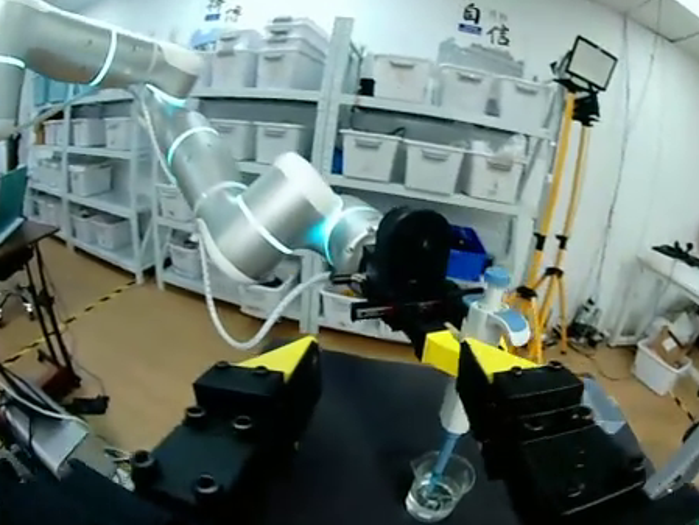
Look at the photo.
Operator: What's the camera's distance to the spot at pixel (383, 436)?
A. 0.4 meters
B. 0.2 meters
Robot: A. 0.4 meters
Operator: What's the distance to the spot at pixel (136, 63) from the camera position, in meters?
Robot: 0.3 meters
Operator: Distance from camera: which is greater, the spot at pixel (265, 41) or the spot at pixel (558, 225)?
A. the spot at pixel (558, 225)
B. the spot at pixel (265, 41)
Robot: A. the spot at pixel (558, 225)
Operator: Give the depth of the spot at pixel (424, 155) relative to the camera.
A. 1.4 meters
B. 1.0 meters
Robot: A. 1.4 meters
